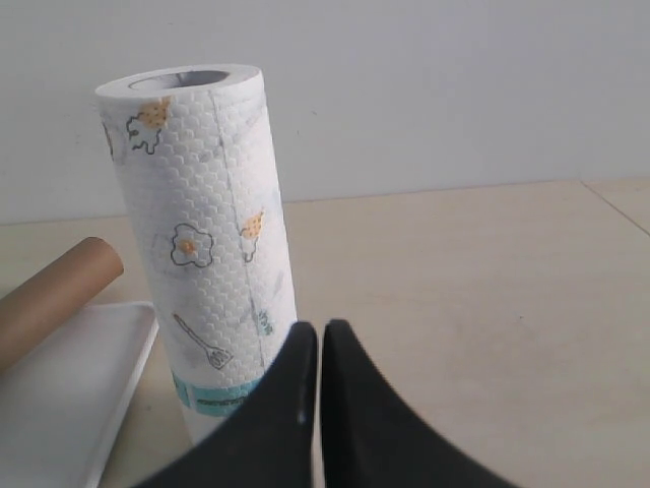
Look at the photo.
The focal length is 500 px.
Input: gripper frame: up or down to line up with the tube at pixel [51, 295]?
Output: It's down in the gripper's frame.
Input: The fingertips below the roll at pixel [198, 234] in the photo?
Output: Yes.
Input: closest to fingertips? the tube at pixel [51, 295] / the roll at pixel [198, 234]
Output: The roll sits closer.
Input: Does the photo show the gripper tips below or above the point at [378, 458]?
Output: The gripper tips appear above the point at [378, 458] in the photo.
